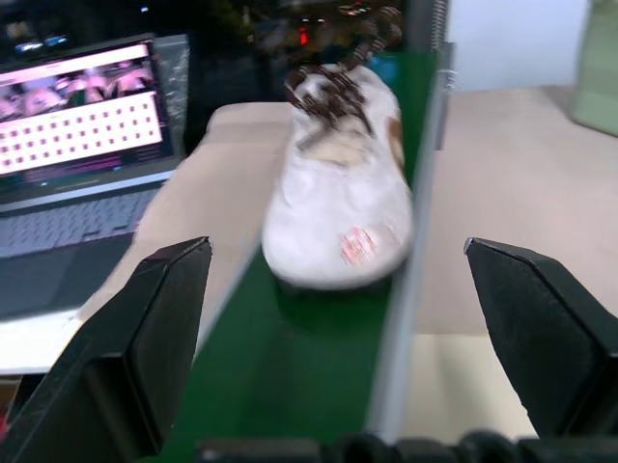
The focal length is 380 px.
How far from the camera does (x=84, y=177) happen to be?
56.5cm

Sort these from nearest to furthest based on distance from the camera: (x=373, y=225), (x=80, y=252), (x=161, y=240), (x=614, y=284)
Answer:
(x=373, y=225) < (x=614, y=284) < (x=161, y=240) < (x=80, y=252)

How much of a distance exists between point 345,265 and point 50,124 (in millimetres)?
599

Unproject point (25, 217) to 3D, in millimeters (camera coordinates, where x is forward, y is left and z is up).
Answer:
(538, 405, 22)

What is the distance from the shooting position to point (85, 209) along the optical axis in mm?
528

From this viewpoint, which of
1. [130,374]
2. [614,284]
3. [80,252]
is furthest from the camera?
[80,252]

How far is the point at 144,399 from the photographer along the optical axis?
64 mm

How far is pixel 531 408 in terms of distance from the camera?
7.6cm

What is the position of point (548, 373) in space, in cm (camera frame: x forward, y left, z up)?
(7.1, -4.5, -2.7)

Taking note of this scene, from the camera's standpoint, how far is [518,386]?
8.0 cm

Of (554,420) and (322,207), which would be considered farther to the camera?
(322,207)

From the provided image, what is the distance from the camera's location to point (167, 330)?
0.073m

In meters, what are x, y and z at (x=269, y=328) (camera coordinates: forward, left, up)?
(0.150, 0.015, -0.038)

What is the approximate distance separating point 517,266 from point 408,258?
0.091 meters

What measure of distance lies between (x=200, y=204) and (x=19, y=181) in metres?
0.386

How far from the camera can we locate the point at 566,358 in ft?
0.221

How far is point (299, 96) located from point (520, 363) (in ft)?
0.491

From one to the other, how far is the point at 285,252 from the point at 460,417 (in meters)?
0.124

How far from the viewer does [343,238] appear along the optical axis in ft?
0.507

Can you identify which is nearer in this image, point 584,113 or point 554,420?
point 554,420

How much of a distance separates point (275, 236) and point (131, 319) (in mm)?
99

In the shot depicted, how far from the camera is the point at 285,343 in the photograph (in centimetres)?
14.4

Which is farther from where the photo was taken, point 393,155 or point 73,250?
point 73,250
